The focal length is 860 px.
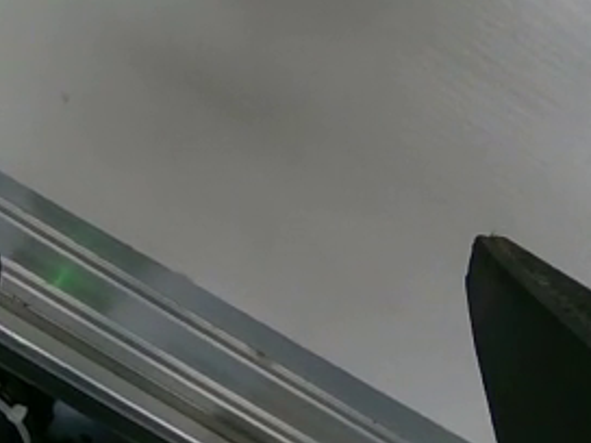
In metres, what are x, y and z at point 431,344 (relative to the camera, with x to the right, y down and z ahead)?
(0.052, 0.047, 0.339)

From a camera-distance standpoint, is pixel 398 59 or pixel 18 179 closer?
pixel 398 59

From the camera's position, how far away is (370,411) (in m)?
0.36

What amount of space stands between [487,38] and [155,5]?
109mm

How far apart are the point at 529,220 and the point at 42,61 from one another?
181mm

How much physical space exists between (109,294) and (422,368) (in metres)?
0.13

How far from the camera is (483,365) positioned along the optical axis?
0.471 feet

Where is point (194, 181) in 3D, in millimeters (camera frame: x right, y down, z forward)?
(-38, -15, 316)

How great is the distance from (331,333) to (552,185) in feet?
0.35

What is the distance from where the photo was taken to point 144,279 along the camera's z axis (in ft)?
1.14

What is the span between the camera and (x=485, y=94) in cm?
27.8

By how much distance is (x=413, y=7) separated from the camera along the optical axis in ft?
0.87

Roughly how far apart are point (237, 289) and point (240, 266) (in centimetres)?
1.2

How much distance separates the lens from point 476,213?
303 mm

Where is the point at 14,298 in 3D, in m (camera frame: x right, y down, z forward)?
(-0.122, 0.033, 0.368)

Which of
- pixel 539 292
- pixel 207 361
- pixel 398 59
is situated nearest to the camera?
pixel 539 292

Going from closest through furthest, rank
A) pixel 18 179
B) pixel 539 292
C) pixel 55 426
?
pixel 539 292 < pixel 18 179 < pixel 55 426

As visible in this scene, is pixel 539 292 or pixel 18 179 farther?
pixel 18 179

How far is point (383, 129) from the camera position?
291mm

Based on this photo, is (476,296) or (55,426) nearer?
(476,296)

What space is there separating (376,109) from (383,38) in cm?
2.6

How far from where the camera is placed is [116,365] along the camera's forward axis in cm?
37.8

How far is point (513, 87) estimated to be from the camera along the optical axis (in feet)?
0.90
